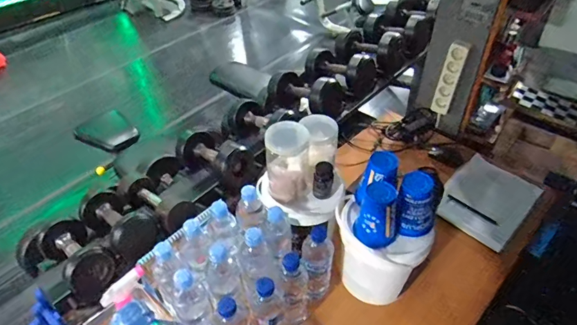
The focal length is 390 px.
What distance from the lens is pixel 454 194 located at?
1.217m

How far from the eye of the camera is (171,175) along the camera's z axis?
5.116 feet

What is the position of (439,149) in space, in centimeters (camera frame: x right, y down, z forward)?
(52.9, -4.5, 138.0)

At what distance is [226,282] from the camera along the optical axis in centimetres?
82.7

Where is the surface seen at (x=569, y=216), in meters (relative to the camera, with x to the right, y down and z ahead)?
(0.825, 0.157, 1.158)

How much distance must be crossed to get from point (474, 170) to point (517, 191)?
0.454 ft

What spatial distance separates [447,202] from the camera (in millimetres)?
1187

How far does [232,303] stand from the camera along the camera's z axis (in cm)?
67.4

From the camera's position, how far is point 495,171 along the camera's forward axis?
4.273 feet

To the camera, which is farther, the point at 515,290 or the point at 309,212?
the point at 515,290

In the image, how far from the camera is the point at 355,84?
158.9 centimetres

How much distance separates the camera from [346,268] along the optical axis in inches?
34.34

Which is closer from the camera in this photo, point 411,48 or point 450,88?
point 450,88

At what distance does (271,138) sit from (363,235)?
0.911ft

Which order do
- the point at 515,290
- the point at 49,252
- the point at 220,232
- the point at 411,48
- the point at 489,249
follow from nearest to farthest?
the point at 220,232 → the point at 49,252 → the point at 489,249 → the point at 515,290 → the point at 411,48

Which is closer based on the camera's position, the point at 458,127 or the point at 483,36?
the point at 483,36

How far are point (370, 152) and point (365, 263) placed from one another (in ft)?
2.121

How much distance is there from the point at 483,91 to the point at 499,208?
0.475 metres

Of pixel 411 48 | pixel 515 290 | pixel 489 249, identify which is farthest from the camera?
pixel 411 48

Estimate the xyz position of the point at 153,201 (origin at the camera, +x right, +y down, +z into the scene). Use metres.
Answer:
(-0.360, 0.105, 1.056)

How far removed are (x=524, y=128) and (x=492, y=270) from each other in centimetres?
146.0

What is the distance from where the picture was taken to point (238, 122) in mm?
1368

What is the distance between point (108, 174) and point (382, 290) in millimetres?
1772
